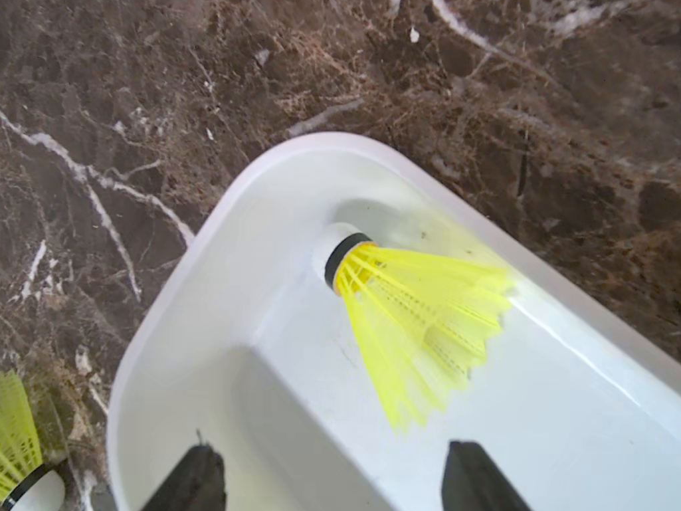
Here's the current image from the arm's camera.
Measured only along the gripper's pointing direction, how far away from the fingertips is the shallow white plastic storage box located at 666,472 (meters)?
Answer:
0.041
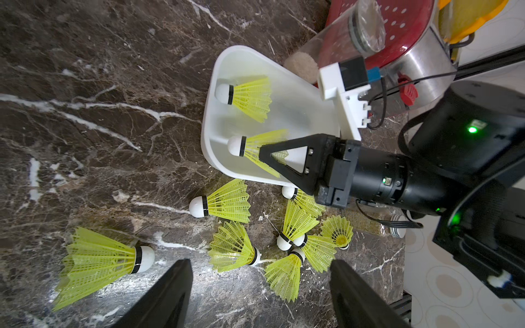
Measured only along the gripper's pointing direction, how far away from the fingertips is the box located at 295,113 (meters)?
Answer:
0.310
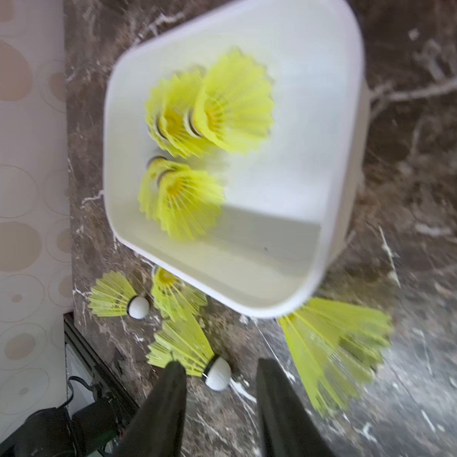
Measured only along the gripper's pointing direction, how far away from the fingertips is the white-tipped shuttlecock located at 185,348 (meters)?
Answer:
0.109
